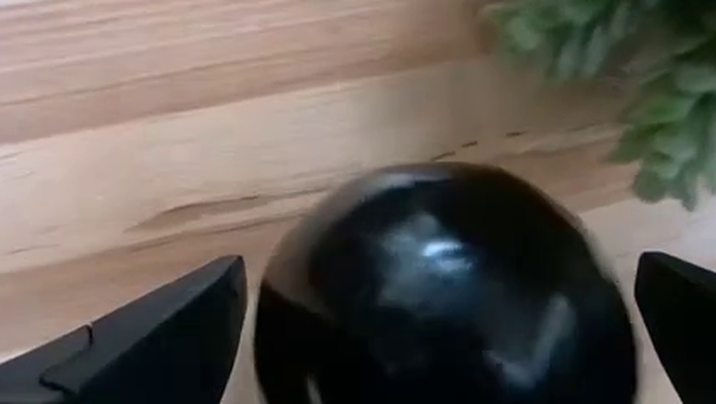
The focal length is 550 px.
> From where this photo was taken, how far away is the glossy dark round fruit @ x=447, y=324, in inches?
3.0 inches.
